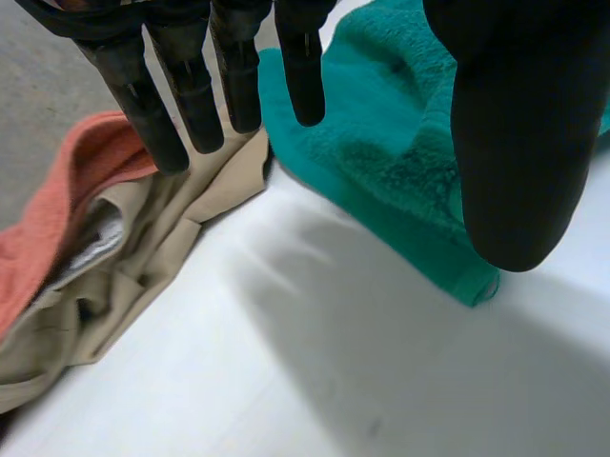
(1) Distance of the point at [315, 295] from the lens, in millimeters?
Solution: Estimated at 192 millimeters.
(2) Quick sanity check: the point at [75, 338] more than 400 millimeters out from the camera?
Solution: No.
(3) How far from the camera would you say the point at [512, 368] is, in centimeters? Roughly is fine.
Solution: Roughly 13 centimeters from the viewpoint.
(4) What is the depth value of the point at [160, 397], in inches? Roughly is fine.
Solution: 8 inches from the camera.
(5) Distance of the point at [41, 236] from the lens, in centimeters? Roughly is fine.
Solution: 25 centimeters or so.
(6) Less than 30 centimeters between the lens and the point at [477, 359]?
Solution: Yes.
